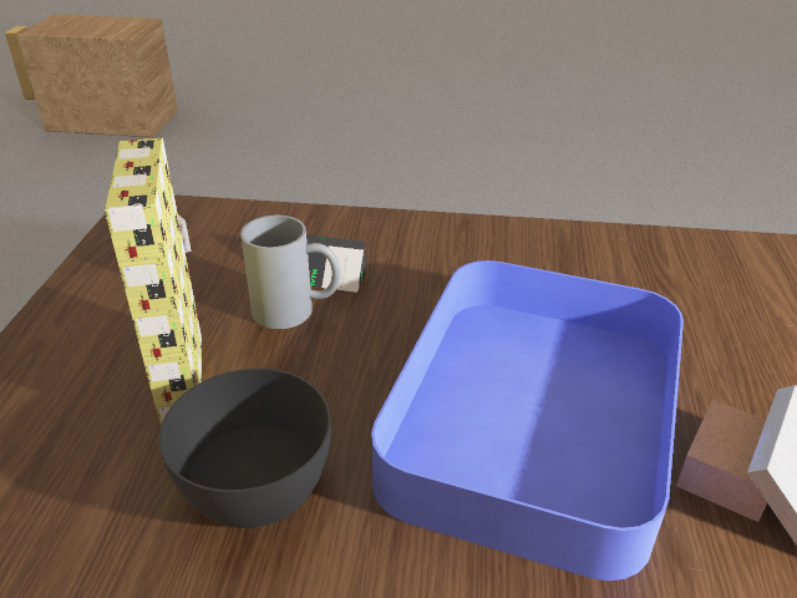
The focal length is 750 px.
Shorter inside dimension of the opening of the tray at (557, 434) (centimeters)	24.3
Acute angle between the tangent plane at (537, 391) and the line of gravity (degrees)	90
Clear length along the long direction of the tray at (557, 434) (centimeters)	32.5
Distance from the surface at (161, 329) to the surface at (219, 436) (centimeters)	12.2
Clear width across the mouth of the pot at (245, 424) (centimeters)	14.1
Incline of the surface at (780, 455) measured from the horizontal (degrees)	44
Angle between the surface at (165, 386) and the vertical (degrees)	0
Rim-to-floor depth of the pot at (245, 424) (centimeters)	6.1
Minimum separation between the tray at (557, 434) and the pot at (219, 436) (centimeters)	3.6
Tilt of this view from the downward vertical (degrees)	54
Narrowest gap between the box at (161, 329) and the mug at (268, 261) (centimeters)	6.5
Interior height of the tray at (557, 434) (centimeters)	6.2
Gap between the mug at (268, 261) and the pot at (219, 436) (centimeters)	14.6
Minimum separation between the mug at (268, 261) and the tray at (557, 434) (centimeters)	12.3
